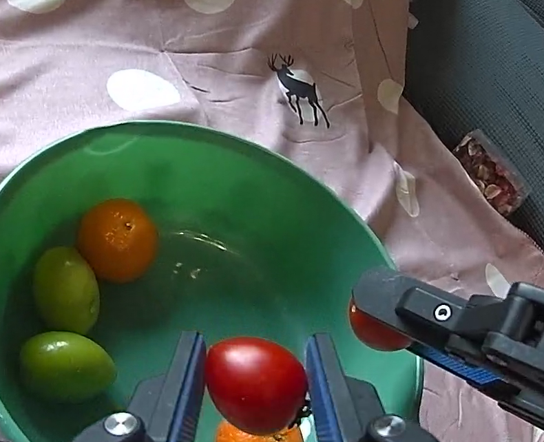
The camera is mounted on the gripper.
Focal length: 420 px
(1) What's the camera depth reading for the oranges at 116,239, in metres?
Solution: 0.204 m.
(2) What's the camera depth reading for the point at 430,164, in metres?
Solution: 0.564 m.
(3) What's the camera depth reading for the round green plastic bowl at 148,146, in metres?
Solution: 0.221 m.
